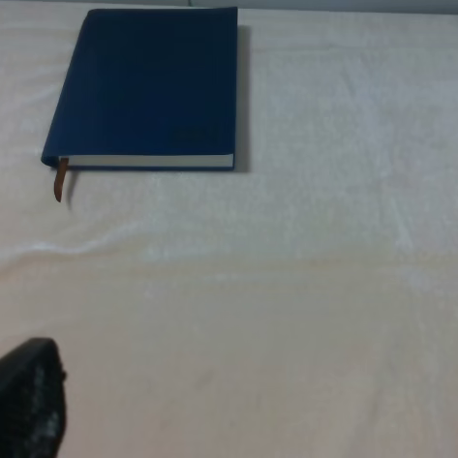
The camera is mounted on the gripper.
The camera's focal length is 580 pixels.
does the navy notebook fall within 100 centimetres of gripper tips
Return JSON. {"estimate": true}
